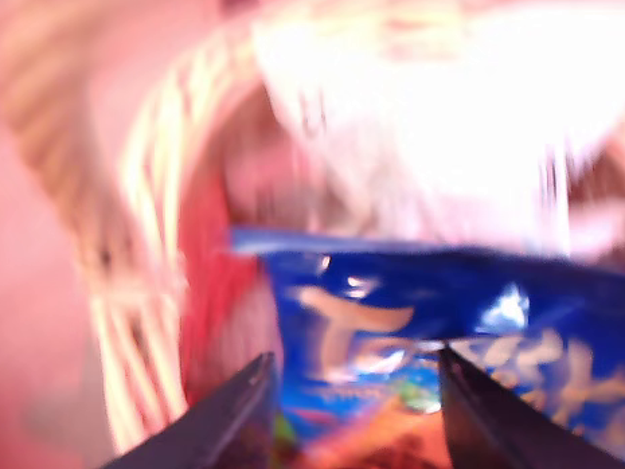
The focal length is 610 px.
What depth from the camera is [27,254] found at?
0.273m

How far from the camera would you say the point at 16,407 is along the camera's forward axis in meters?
0.247

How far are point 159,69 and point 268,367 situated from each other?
234 millimetres

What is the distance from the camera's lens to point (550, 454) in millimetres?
85

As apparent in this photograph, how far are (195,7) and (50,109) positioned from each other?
0.095 m

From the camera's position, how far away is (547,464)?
8.3 cm

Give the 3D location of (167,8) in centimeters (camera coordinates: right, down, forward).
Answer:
(-7.8, -12.2, 33.3)

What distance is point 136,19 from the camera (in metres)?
0.328

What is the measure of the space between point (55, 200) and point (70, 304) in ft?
0.168

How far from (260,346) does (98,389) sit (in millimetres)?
83

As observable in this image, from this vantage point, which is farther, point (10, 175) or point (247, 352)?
point (10, 175)

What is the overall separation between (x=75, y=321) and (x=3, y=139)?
0.100 metres

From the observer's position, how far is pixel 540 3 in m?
0.352

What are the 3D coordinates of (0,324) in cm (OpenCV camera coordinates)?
(-13.0, 3.8, 26.0)

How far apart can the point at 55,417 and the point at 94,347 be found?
30mm

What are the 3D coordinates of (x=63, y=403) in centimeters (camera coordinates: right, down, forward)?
(-9.9, 6.8, 24.8)

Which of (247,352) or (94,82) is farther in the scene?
(94,82)

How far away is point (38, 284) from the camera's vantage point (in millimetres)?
267

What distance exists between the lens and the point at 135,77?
1.029 ft

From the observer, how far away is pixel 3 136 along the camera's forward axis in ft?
0.970
